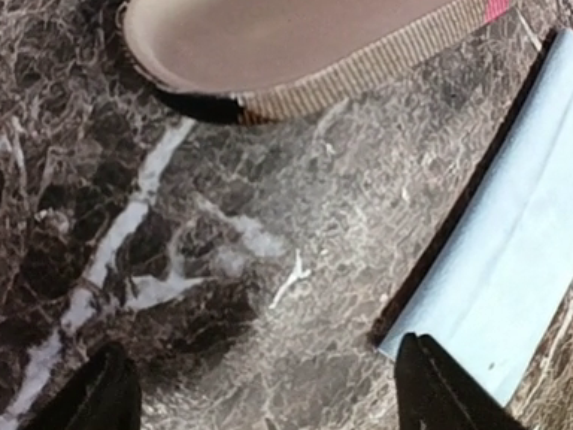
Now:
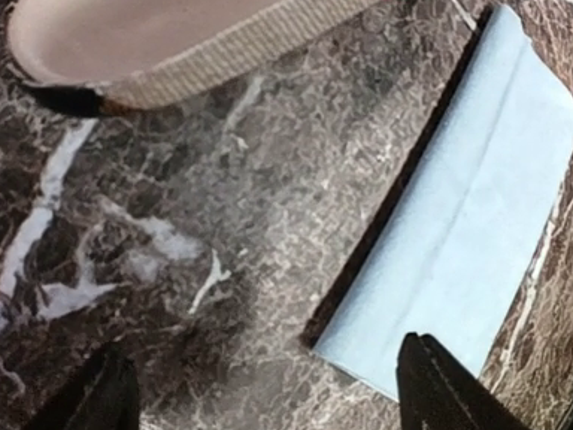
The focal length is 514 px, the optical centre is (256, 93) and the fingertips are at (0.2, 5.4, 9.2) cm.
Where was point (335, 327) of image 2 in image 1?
[401, 327]
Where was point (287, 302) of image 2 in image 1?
[359, 301]
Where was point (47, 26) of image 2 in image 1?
[161, 27]
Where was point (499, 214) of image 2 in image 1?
[551, 228]
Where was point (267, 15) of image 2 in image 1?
[393, 39]
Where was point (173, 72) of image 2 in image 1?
[312, 88]
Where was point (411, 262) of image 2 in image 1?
[472, 268]
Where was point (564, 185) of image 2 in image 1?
out of view
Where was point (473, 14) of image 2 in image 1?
[540, 35]
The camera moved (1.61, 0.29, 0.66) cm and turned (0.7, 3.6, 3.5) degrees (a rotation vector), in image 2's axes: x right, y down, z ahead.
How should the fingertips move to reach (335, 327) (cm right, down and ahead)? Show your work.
Match in image 1: (401, 327)
Lens distortion: too large to triangulate
Estimated depth ≈ 12.9 cm
Right of the camera ≈ 2.2 cm
Down from the camera ≈ 6.4 cm
Offset = (right, down, depth) − fingertips = (2.2, 6.4, 12.9) − (0.2, 5.4, 9.2) = (2.0, 1.0, 3.7) cm
Would the fingertips close on that exact spot? no
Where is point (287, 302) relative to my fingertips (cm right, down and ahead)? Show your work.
Match in image 1: (359, 301)
Lens distortion: too large to triangulate
Estimated depth ≈ 13.2 cm
Right of the camera ≈ 0.8 cm
Down from the camera ≈ 5.7 cm
Offset = (right, down, depth) − fingertips = (0.8, 5.7, 13.2) − (0.2, 5.4, 9.2) = (0.6, 0.3, 4.0) cm
Would the fingertips close on that exact spot? no
